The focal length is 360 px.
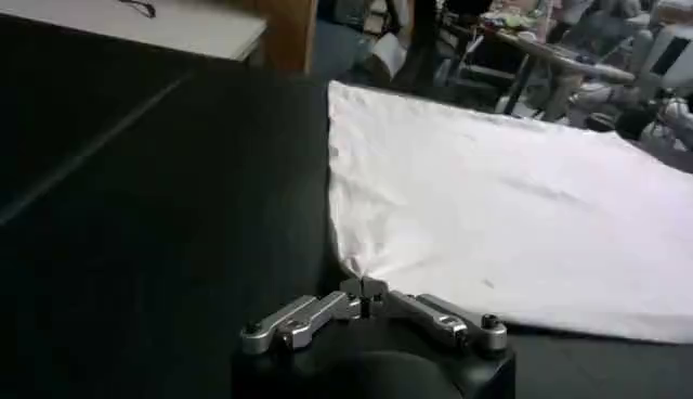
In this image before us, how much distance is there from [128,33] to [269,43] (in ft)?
1.800

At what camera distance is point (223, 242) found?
0.274m

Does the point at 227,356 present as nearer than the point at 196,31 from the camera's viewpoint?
Yes

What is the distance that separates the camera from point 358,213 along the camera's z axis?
0.329 metres

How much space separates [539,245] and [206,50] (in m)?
0.671

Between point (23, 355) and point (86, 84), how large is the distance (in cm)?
38.8

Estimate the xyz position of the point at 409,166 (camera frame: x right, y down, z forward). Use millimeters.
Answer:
(77, -39, 419)

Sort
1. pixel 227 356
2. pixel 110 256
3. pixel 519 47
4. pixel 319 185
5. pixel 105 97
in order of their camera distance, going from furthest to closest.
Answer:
pixel 519 47
pixel 105 97
pixel 319 185
pixel 110 256
pixel 227 356

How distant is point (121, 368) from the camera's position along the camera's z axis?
187 mm

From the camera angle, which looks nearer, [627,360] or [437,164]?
[627,360]

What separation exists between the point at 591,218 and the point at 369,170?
0.831ft

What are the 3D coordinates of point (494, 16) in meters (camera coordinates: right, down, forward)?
(0.933, -1.136, 2.203)

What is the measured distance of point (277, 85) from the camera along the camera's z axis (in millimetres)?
573

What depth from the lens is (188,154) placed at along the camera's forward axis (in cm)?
36.5

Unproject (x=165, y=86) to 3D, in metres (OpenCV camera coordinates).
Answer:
(-0.248, -0.157, 0.492)

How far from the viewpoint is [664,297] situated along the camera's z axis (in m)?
0.307

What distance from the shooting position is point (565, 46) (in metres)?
1.859

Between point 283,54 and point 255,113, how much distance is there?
2.493 ft

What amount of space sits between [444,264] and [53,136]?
388 millimetres

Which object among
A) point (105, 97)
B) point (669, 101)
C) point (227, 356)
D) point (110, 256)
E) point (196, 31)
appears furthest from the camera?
point (669, 101)

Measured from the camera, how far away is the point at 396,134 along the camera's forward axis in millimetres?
484

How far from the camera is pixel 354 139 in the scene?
45.4cm

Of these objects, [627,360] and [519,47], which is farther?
[519,47]
